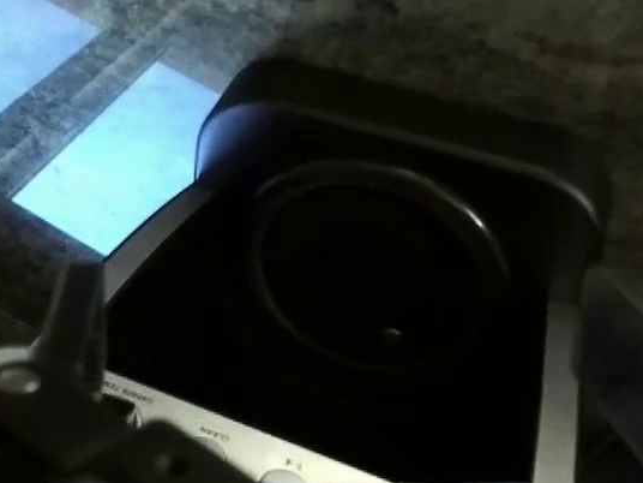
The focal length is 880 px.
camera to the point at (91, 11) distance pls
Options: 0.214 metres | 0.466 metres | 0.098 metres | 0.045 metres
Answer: 0.466 metres
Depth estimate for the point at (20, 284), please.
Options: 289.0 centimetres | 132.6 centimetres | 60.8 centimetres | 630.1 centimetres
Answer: 60.8 centimetres
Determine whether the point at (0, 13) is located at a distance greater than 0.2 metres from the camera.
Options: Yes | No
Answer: Yes
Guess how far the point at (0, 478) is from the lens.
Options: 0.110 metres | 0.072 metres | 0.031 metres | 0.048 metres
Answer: 0.110 metres
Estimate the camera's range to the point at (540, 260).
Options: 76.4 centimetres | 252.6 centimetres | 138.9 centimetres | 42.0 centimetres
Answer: 42.0 centimetres
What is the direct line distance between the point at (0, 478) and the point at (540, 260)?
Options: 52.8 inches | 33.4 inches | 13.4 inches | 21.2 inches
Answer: 13.4 inches
